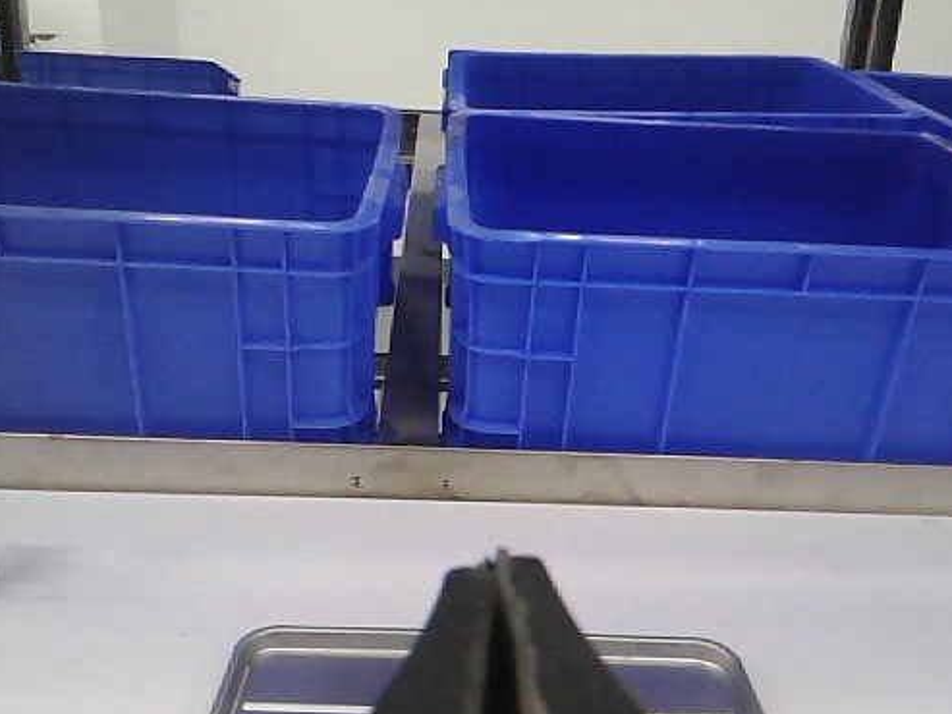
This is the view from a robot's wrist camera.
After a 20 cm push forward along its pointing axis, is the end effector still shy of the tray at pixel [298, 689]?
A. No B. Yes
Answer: B. Yes
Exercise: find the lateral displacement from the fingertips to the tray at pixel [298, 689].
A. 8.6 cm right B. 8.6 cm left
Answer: B. 8.6 cm left
